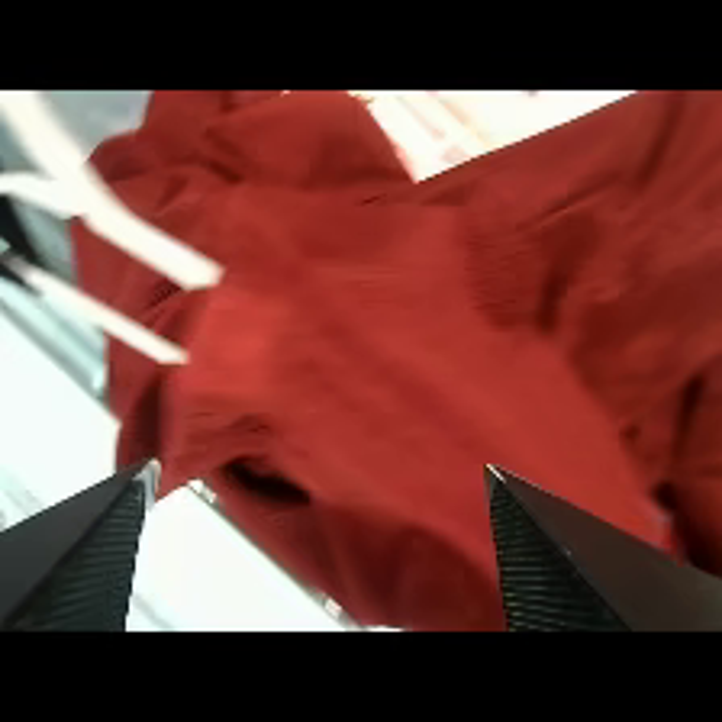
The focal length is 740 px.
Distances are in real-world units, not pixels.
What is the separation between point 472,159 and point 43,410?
0.335m

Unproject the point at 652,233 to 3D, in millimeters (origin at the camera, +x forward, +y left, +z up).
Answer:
(420, -193, 95)

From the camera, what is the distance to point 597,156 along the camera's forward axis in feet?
1.422

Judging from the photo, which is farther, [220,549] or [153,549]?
[220,549]

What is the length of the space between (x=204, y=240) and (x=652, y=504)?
0.953 feet

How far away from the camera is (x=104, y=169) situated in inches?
20.15

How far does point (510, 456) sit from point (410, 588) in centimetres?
9.5

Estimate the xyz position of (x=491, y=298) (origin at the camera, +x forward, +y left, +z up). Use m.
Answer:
(0.418, -0.102, 0.058)

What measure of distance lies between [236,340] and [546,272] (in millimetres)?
187

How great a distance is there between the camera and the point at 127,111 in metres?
0.535

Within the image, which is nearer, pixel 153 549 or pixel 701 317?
pixel 153 549

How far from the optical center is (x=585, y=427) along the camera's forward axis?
411mm

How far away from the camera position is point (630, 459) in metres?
0.417

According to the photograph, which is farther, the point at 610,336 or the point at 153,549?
the point at 610,336

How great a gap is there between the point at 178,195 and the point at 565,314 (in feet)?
0.796

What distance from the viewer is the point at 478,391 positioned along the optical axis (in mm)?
393

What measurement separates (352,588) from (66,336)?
0.876 feet

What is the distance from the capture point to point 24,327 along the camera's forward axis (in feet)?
1.749

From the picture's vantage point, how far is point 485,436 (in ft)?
1.278

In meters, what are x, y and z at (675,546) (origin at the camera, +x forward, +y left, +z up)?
(0.419, -0.205, -0.083)

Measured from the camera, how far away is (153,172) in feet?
1.612
